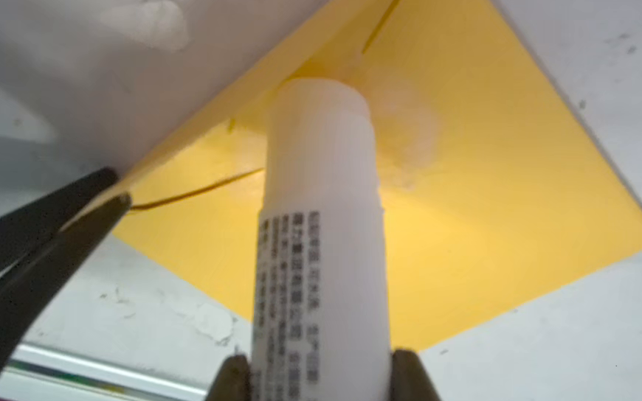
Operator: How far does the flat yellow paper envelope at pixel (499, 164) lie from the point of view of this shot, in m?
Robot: Approximately 0.122 meters.
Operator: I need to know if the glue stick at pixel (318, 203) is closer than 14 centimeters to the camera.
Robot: Yep
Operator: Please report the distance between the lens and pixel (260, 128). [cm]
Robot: The camera is 11.4 centimeters from pixel (260, 128).
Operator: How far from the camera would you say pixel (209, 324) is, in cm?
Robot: Depth: 16.9 centimeters.
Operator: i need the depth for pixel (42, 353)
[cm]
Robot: 18.0 centimeters or so.
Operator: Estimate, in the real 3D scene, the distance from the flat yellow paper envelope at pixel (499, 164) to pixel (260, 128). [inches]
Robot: Looks like 2.3 inches.
